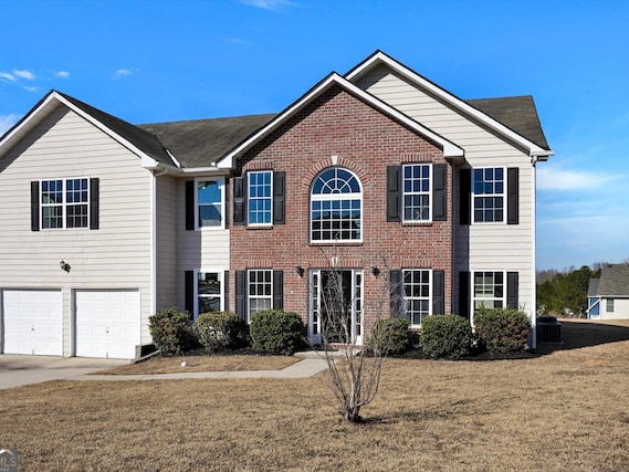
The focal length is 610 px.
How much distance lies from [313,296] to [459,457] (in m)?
10.6

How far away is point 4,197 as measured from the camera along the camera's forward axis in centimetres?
1958

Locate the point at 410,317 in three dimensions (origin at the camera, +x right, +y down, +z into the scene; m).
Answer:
(2.66, 2.26, 17.05)

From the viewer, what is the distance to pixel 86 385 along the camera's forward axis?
43.8 feet

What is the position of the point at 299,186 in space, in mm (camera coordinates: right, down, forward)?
(-451, -1446, 17838)

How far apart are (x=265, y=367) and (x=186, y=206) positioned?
6.78 metres

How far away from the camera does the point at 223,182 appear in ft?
62.2

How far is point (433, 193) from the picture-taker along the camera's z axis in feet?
55.3

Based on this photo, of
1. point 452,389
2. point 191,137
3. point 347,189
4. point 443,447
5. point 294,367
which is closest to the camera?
point 443,447

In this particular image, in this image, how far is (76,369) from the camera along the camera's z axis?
54.0 feet

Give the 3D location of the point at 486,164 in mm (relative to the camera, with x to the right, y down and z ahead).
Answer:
(4823, -2011, 17301)

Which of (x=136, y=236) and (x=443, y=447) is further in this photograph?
(x=136, y=236)

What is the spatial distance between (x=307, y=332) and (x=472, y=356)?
14.9ft

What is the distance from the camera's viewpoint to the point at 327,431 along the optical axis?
8.32 m

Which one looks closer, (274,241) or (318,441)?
(318,441)

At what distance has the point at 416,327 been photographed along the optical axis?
1690cm

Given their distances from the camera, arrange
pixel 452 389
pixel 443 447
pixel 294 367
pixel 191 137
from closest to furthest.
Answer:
pixel 443 447 → pixel 452 389 → pixel 294 367 → pixel 191 137

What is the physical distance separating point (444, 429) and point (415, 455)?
1.31m

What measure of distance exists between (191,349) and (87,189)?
595cm

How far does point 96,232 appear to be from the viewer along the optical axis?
18.7 m

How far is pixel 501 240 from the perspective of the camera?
17.1 meters

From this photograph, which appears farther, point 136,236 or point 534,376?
point 136,236

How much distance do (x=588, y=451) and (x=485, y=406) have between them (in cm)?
252
